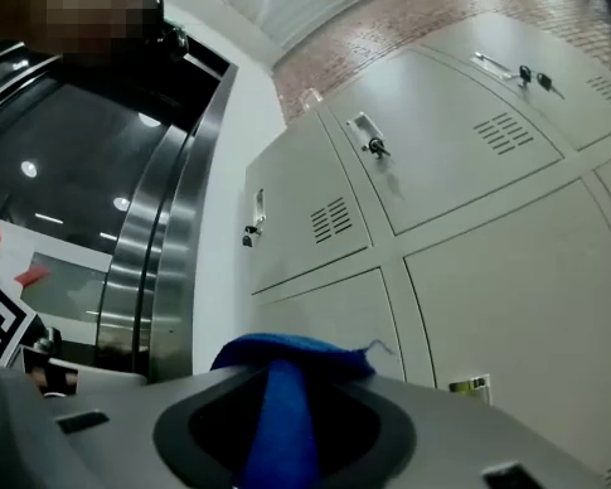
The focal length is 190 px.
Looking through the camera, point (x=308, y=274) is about 12.0 inches away.
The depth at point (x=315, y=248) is 12.3 inches.
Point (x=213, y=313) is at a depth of 13.4 inches.
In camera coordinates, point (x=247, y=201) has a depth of 20.6 inches.
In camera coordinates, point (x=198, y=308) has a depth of 12.4 inches.
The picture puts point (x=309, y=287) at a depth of 11.6 inches.
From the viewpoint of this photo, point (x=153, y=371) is 7.8 inches away.
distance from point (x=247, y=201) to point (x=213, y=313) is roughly 12.6 inches
